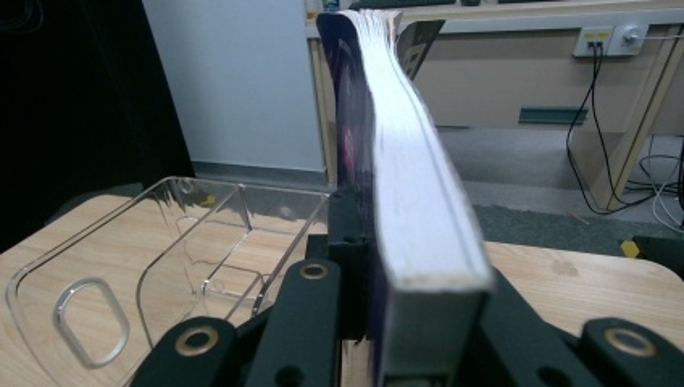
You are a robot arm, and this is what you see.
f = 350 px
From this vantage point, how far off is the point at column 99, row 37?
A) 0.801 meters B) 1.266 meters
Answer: B) 1.266 meters
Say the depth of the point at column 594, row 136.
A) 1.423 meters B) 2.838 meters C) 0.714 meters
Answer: A) 1.423 meters
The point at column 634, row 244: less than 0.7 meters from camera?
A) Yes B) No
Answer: B) No
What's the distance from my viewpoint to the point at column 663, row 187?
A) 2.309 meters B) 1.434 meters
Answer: B) 1.434 meters
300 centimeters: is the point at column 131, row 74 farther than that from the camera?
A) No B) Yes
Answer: A) No
